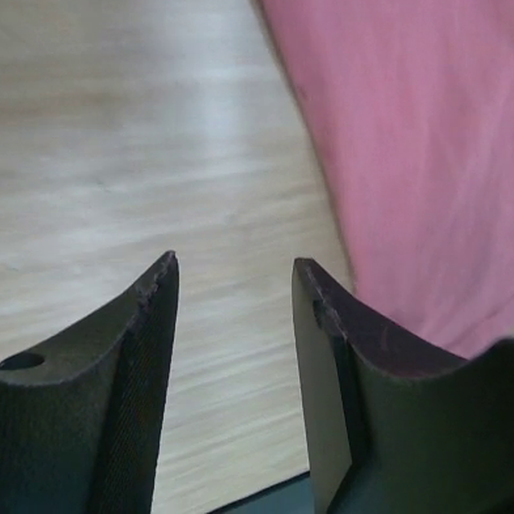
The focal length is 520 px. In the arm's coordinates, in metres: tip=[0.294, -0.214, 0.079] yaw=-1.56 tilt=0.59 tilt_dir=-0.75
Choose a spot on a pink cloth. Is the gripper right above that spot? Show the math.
Pink cloth: at (471, 35)
Where the gripper would land: (167, 178)
Error right in the picture ≈ 0.147 m
Error up in the picture ≈ 0.047 m
Picture right, in the arm's axes = (cos(yaw), sin(yaw)) = (cos(-1.56), sin(-1.56)) = (0.011, -1.000)
Picture up, in the arm's axes = (-sin(yaw), cos(yaw)) = (1.000, 0.011)
Move = error right · picture right + error up · picture up = 0.147 · (0.011, -1.000) + 0.047 · (1.000, 0.011) = (0.049, -0.146) m
New position = tip + move = (0.294, -0.214) + (0.049, -0.146) = (0.343, -0.360) m
Distance to move = √(0.049² + (-0.146)²) = 0.154 m
Lined up (within 0.02 m)? 0.154 ≥ 0.02, so no
